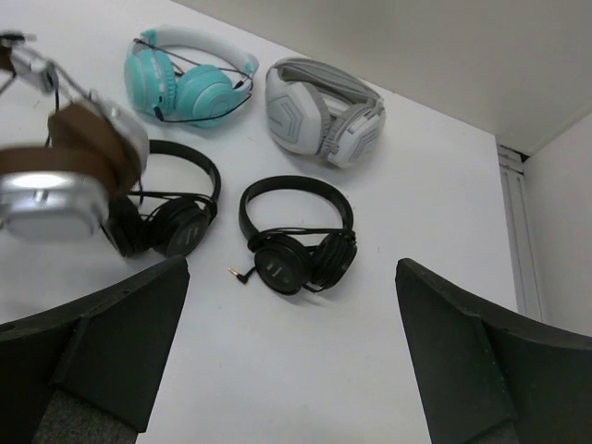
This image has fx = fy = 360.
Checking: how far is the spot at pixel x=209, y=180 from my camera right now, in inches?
about 19.1 inches

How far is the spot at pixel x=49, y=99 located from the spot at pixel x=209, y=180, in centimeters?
about 23.4 centimeters

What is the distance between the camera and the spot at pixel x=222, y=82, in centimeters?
about 48.0 centimeters

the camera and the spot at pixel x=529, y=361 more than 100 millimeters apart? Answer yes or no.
no

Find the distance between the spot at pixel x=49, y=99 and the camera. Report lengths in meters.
about 0.471 meters

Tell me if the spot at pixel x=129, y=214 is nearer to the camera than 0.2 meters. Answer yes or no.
no

